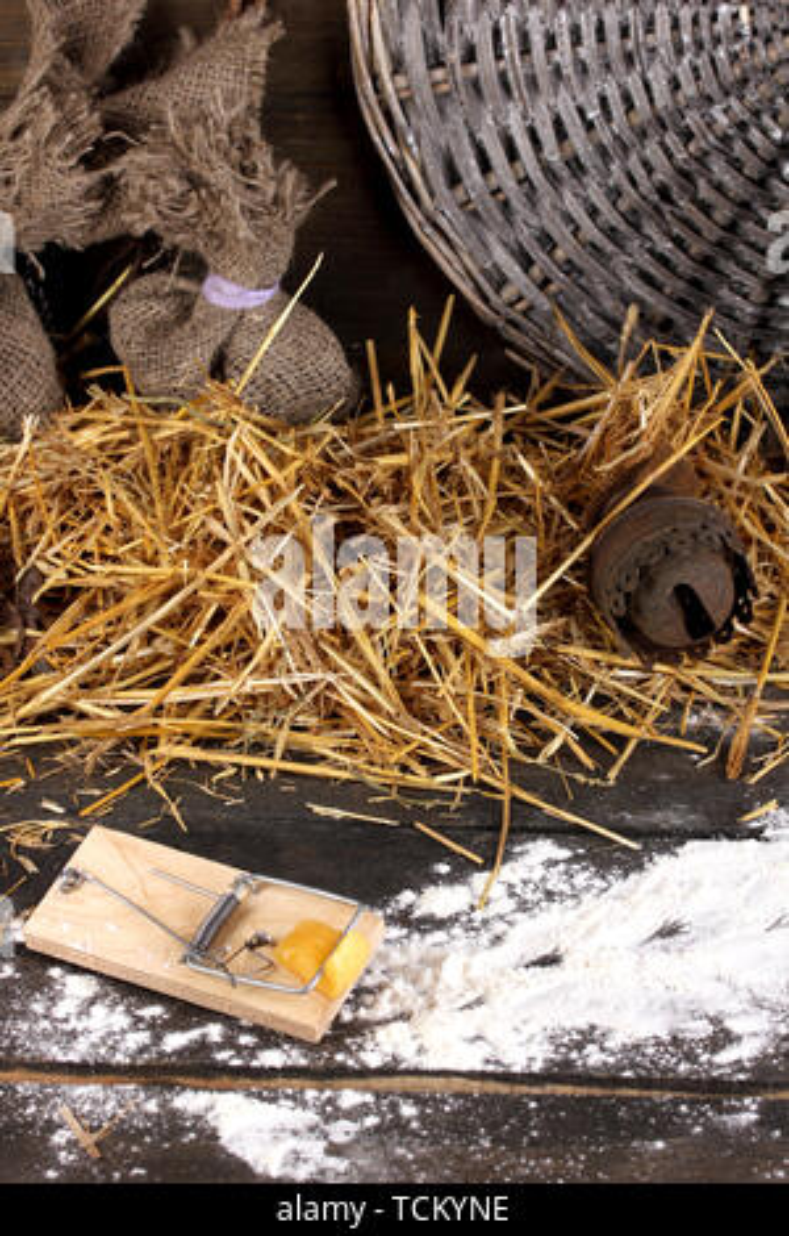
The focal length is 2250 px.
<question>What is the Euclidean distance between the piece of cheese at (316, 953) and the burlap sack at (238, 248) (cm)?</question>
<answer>About 27.9 cm apart.</answer>
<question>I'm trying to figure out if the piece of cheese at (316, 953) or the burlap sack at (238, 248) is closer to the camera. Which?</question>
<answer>The piece of cheese is nearer.</answer>
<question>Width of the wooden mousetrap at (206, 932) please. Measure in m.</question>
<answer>Close to 0.040 m.</answer>
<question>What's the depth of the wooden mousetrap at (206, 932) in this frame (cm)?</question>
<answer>I'd say 64.7 cm.</answer>
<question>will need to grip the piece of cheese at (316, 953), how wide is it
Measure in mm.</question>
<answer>I'd put it at 18 mm.</answer>
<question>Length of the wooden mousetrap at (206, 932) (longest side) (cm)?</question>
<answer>Around 9.4 cm, longest side.</answer>
